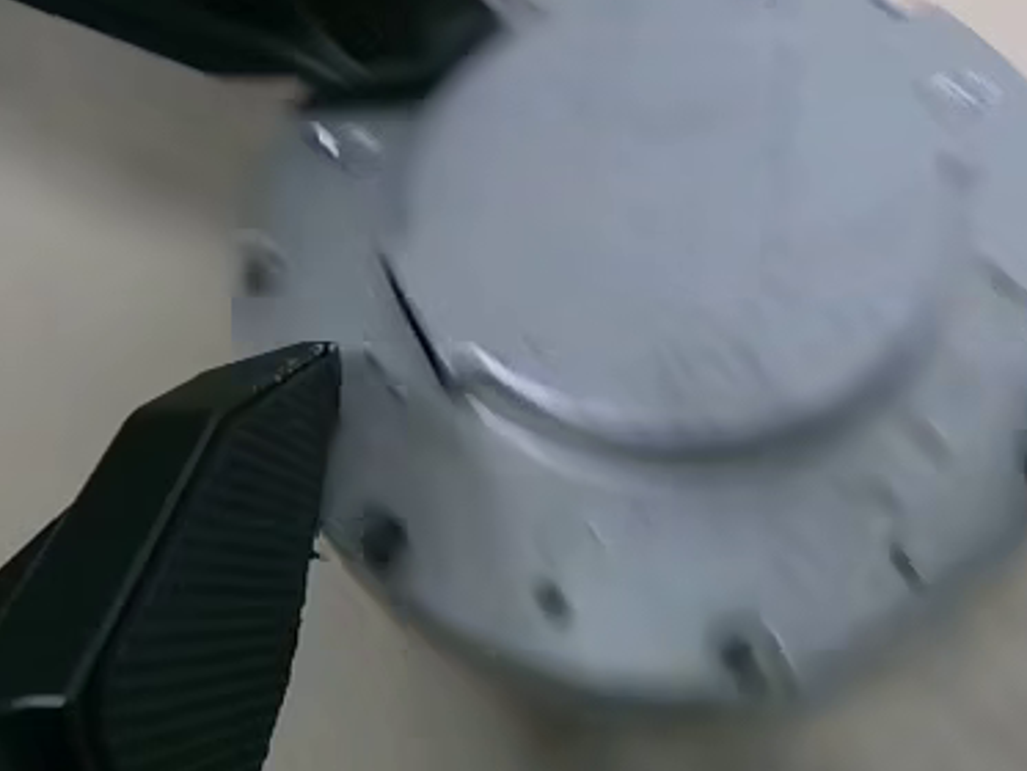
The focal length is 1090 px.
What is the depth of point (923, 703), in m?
0.118
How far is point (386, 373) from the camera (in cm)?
10.0
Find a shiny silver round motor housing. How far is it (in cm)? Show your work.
Location: (708, 287)
Edge pixels: (494, 40), (900, 629)
Size in pixels = √((900 − 494)² + (629 − 40)²) = 715 px
Physical size ≈ 7.4 cm
Distance from the camera = focal length × physical size / size in pixels = 1090 × 7.4 / 715 = 11.3 cm
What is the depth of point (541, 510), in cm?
9.4
